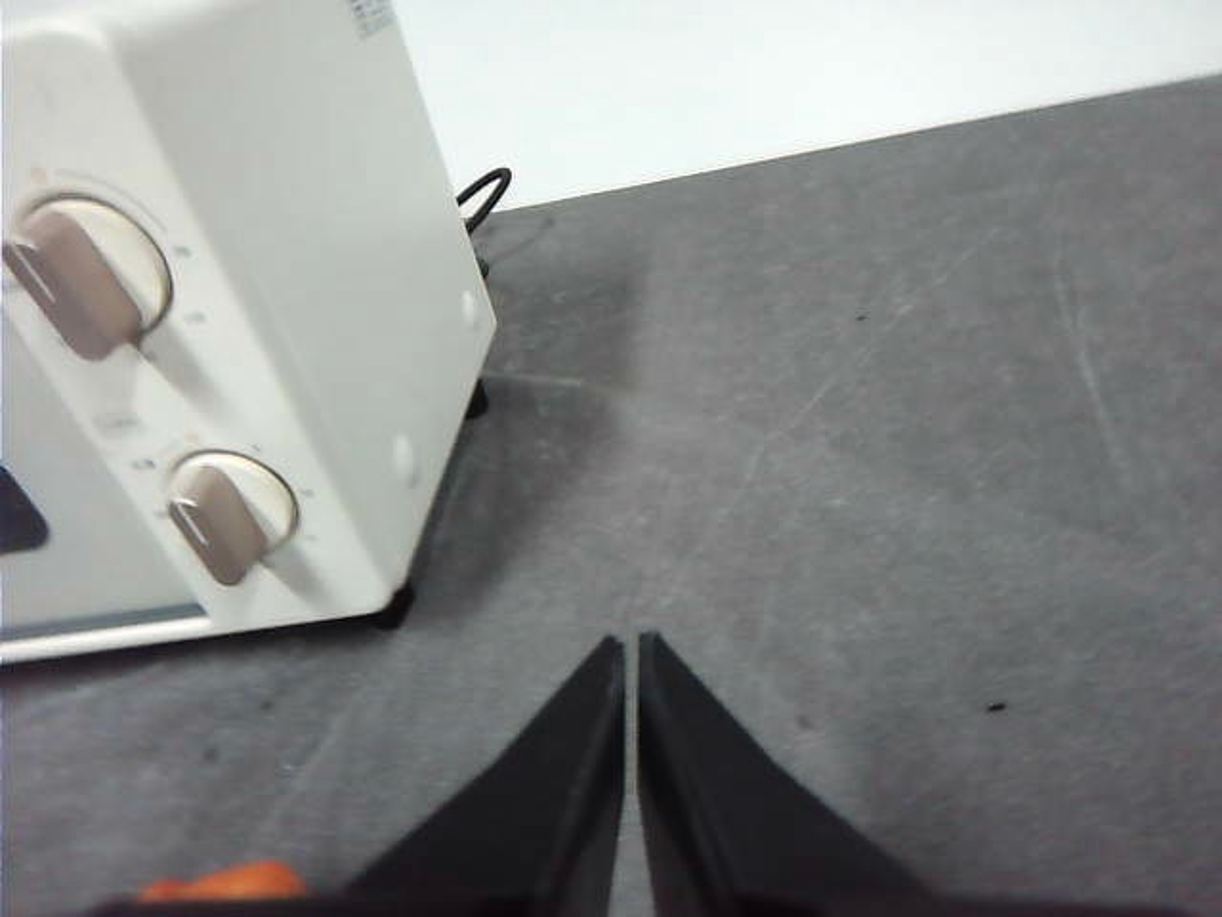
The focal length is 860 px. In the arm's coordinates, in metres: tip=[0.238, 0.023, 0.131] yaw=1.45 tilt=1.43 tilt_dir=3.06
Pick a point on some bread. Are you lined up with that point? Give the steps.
Bread: at (222, 883)
Going straight down, the gripper lands: below the image
Gap right in the image ~ -0.141 m
Gap up in the image ~ 0.053 m
Image right, in the arm's axes = (cos(yaw), sin(yaw)) = (cos(1.45), sin(1.45)) = (0.121, 0.993)
Image up, in the arm's axes = (-sin(yaw), cos(yaw)) = (-0.993, 0.121)
Move = gap right * image right + gap up * image up = -0.141 * (0.121, 0.993) + 0.053 * (-0.993, 0.121) = (-0.070, -0.134) m
Goal = tip + move = (0.238, 0.023) + (-0.070, -0.134) = (0.168, -0.111) m
Length of the move = sqrt((-0.070)**2 + (-0.134)**2) = 0.151 m
Lined up (within 0.02 m)? 0.151 >= 0.02, so no
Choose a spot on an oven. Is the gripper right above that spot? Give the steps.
Oven: at (210, 323)
Going straight down, the gripper lands: below the image
Gap right in the image ~ -0.102 m
Gap up in the image ~ 0.117 m
Image right, in the arm's axes = (cos(yaw), sin(yaw)) = (cos(1.45), sin(1.45)) = (0.121, 0.993)
Image up, in the arm's axes = (-sin(yaw), cos(yaw)) = (-0.993, 0.121)
Move = gap right * image right + gap up * image up = -0.102 * (0.121, 0.993) + 0.117 * (-0.993, 0.121) = (-0.129, -0.087) m
Goal = tip + move = (0.238, 0.023) + (-0.129, -0.087) = (0.109, -0.064) m
Length of the move = sqrt((-0.129)**2 + (-0.087)**2) = 0.156 m
Lined up (within 0.02 m)? 0.156 >= 0.02, so no
